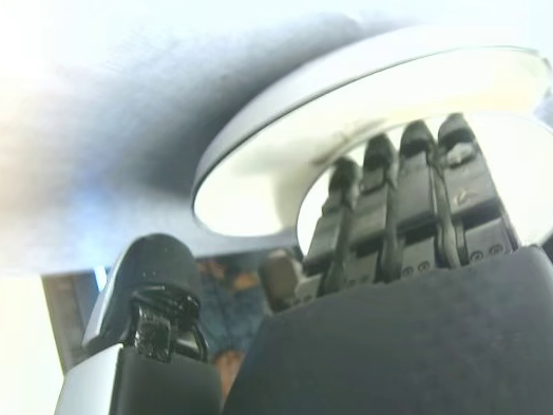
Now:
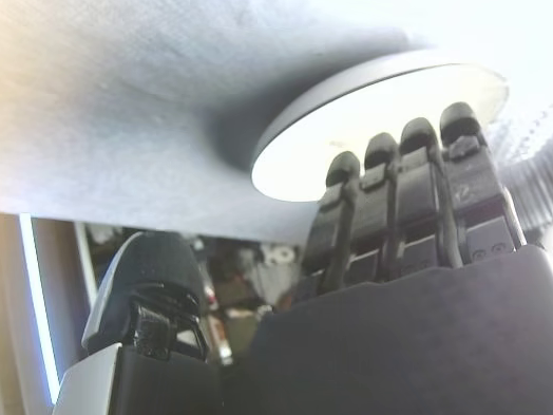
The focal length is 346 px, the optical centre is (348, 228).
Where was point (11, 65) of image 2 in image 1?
out of view
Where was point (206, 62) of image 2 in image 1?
[69, 126]
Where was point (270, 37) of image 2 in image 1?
[130, 76]
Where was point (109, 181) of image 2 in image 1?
[79, 242]
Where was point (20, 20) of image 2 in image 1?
out of view
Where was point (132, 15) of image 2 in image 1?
out of view
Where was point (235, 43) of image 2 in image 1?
[87, 97]
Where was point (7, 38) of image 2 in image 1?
out of view
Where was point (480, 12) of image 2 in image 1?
out of view
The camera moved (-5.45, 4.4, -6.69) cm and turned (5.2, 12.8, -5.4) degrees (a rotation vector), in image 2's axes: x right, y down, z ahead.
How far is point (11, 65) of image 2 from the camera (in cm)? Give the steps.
Match in image 1: out of view, so can't triangulate
Estimated depth ≈ 13.7 cm
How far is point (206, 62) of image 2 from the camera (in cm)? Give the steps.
Match in image 1: (69, 126)
Lens distortion: small
With the camera's turn undone = (69, 126) rotated by (-5.2, -12.8, 5.4) degrees = (-64, 104)
Shift in x = -64 - 206 = -270 px
Pixels from centre = -64 - 348 = -412 px
Depth = (focal length * move right - pixels from centre * move ahead) / shift = (346 * (-5.45) - (-412) * (-6.69)) / (-270) = (-1885.7 - 2756.28) / (-270) = -4641.98 / (-270) = 17.2 cm
